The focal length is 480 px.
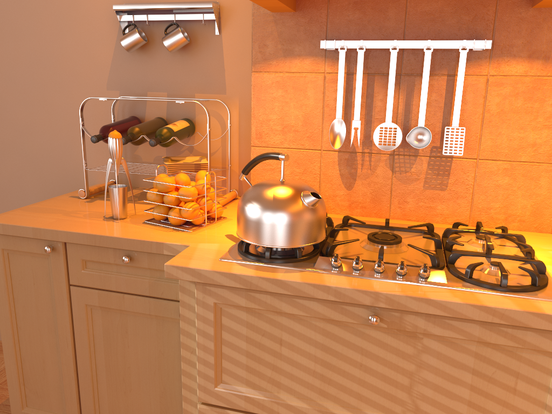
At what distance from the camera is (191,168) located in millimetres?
1699

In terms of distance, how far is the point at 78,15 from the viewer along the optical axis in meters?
1.93

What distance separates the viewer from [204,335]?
48.2 inches

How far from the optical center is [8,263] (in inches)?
61.3

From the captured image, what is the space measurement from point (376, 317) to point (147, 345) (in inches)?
30.4

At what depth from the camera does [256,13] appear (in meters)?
1.59

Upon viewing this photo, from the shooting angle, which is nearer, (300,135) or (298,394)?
(298,394)

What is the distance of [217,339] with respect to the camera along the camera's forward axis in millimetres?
1224

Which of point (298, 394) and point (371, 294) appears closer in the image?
point (371, 294)

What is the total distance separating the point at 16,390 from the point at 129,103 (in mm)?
1146

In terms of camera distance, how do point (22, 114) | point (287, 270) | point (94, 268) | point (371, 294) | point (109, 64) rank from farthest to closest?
point (22, 114), point (109, 64), point (94, 268), point (287, 270), point (371, 294)

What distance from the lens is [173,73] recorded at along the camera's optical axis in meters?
1.88

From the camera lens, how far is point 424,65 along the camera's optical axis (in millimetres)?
1453

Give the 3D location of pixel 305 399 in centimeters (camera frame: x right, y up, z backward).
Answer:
(7, -48, -120)

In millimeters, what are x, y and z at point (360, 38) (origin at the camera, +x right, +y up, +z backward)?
(271, 537, -1524)

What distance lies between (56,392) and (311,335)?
102 centimetres

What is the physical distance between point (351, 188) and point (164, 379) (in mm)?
869

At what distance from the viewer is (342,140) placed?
1.56m

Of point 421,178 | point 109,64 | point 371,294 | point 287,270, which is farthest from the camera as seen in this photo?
point 109,64

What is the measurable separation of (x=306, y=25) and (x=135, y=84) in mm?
774

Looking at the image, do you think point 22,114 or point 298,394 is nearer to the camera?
point 298,394

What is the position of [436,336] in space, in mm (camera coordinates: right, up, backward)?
(359, -289, -1066)

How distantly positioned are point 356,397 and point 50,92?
68.7 inches
